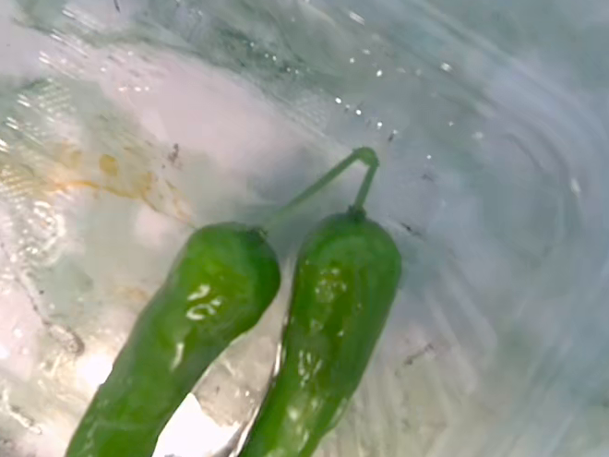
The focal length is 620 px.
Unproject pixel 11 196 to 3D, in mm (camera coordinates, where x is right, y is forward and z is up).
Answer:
(-75, 159, 8)

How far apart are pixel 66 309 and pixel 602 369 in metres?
0.131

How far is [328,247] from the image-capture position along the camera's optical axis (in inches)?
5.40

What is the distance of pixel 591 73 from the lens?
0.455ft

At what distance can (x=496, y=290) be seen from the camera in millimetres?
147

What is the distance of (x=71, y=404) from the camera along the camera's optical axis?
0.536 ft

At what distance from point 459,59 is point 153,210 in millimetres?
81

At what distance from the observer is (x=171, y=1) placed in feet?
0.486

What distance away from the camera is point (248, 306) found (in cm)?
13.8

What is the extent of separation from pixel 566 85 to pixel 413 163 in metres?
0.038

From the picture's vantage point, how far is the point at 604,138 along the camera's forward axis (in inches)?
5.51

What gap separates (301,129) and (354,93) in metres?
0.015

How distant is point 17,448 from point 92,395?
0.083ft

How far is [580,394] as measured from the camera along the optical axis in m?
0.147

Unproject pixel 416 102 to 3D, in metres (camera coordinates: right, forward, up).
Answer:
(0.027, 0.144, 0.028)

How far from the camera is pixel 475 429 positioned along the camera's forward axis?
151 mm

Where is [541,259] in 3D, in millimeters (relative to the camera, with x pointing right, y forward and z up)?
(55, 145, -6)

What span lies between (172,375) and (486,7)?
10.6 cm
